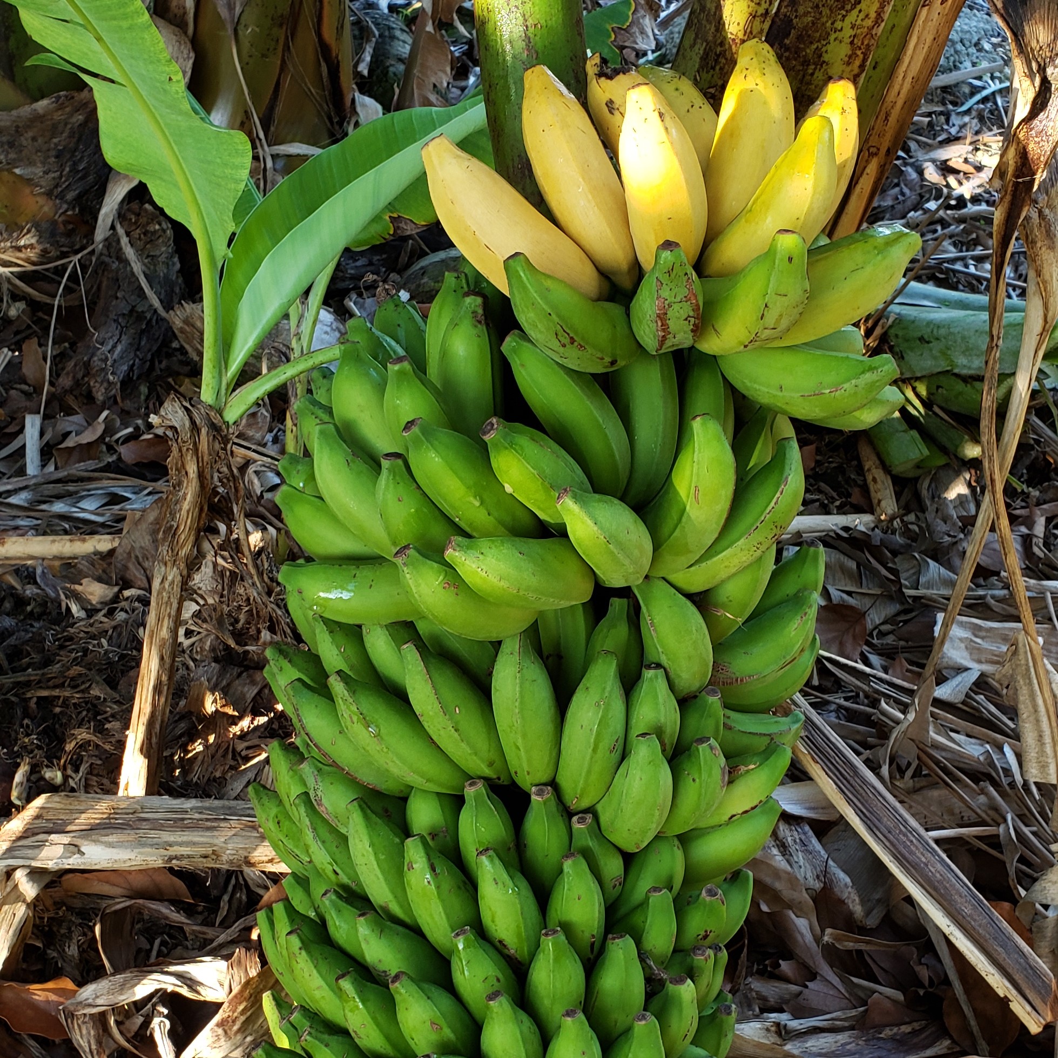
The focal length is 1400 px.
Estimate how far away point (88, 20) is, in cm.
107.2
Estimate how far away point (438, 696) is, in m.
0.86
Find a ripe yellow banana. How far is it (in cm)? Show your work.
Pixel: (577, 176)
Endpoints: (530, 68), (627, 288)
Size in the image = √((627 − 530)² + (288 − 68)²) = 240 px
Physical size ≈ 14.4 cm
Distance from the camera = focal length × physical size / size in the image = 1400 × 14.4 / 240 = 84.0 cm
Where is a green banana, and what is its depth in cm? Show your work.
Pixel: (810, 379)
Endpoints: (726, 377), (891, 381)
Size in the image = √((891 − 726)² + (381 − 377)²) = 165 px
Physical size ≈ 9.8 cm
Distance from the camera = focal length × physical size / size in the image = 1400 × 9.8 / 165 = 83.2 cm
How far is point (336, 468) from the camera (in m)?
0.89
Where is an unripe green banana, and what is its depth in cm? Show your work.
Pixel: (691, 499)
Endpoints: (664, 575), (719, 423)
Size in the image = √((719 − 664)² + (575 − 423)²) = 162 px
Physical size ≈ 9.6 cm
Distance from the camera = focal length × physical size / size in the image = 1400 × 9.6 / 162 = 83.0 cm
